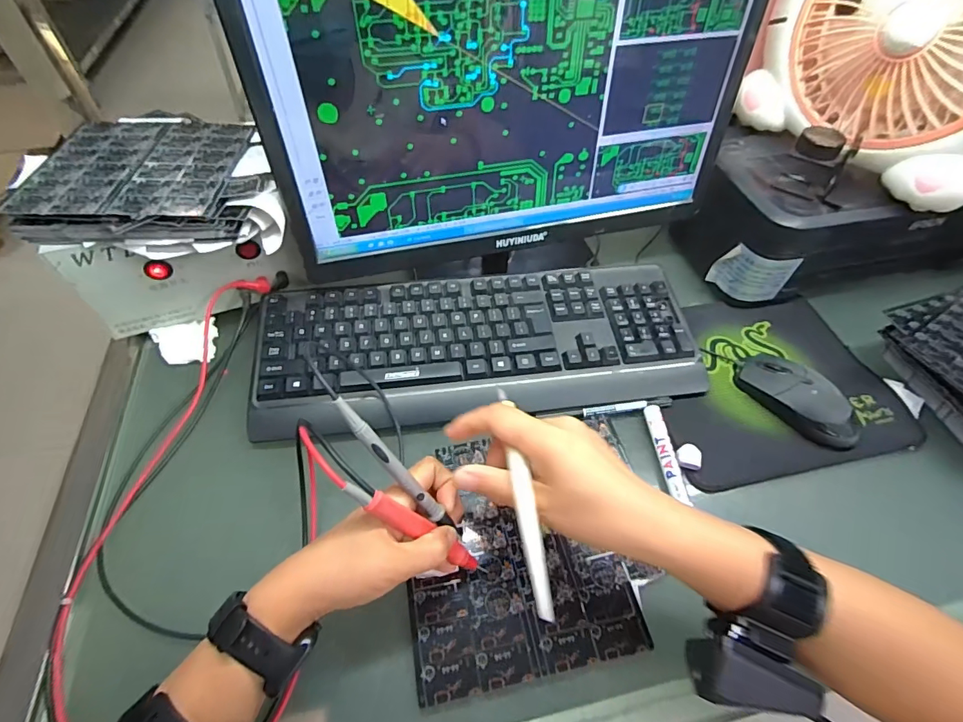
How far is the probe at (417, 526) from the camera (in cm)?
31.6
